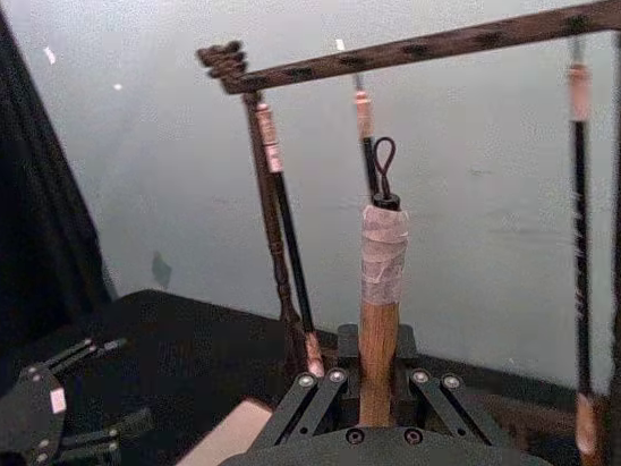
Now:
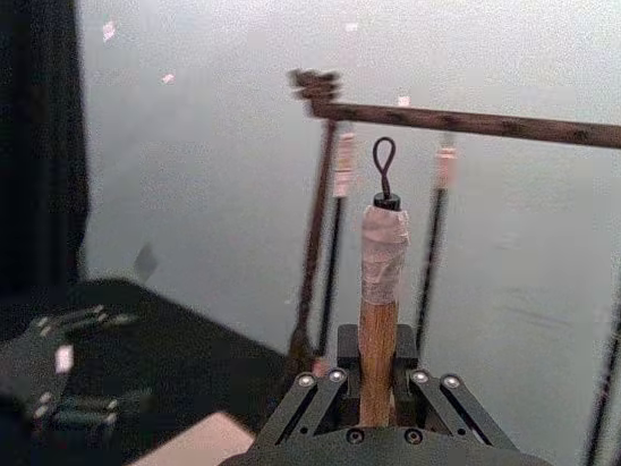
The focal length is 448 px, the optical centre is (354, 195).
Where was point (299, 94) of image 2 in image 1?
[210, 75]
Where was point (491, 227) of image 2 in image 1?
[462, 153]
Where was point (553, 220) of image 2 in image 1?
[523, 129]
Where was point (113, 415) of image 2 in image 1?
[115, 443]
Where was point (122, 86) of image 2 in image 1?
[82, 107]
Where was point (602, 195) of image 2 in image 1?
[567, 89]
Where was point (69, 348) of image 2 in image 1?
[60, 390]
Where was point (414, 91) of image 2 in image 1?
[344, 28]
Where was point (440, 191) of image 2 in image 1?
[366, 140]
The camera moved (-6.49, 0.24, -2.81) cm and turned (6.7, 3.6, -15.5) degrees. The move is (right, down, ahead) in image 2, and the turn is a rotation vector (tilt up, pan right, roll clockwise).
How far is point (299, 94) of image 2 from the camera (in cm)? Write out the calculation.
In image 1: (210, 75)
Lens distortion: small
Corrected for the turn = (210, 75) rotated by (-6.7, -3.6, 15.5) degrees = (214, 90)
Disparity in x = 214 - 299 = -85 px
Pixels from centre = 214 - 354 = -140 px
Depth = (focal length * move right - pixels from centre * move ahead) / disparity = (448 * (-6.49) - (-140) * (-2.81)) / (-85) = (-2907.52 - 393.4) / (-85) = -3300.92 / (-85) = 38.8 cm
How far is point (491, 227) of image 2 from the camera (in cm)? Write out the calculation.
In image 1: (462, 153)
Lens distortion: small
Corrected for the turn = (462, 153) rotated by (-6.7, -3.6, 15.5) degrees = (433, 231)
Disparity in x = 433 - 491 = -58 px
Pixels from centre = 433 - 354 = 79 px
Depth = (focal length * move right - pixels from centre * move ahead) / disparity = (448 * (-6.49) - 79 * (-2.81)) / (-58) = (-2907.52 - (-221.99)) / (-58) = -2685.53 / (-58) = 46.3 cm
